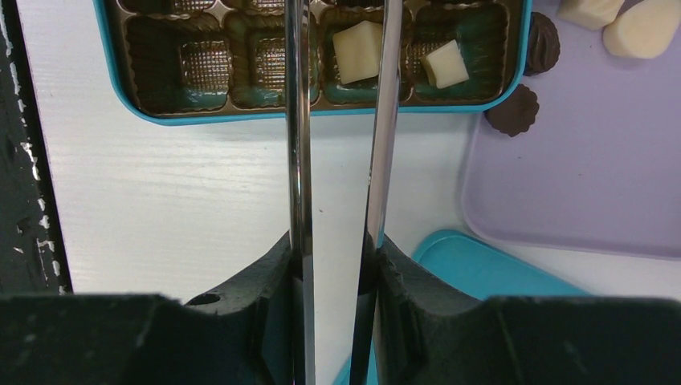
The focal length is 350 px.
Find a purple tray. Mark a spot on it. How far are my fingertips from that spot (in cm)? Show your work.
Where the fingertips would meet: at (335, 232), depth ≈ 15.0 cm
Purple tray: at (573, 184), depth ≈ 22.9 cm
Forward = object depth − fingertip depth = 22.9 − 15.0 = 7.9 cm
Right of the fingertips ≈ 15.7 cm
Down from the fingertips ≈ -2.3 cm
Distance = √(forward² + right² + down²) = √(7.9² + 15.7² + (-2.3)²) = 17.7 cm
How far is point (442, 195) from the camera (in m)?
0.230
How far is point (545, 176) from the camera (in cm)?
22.6
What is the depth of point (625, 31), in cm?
18.6
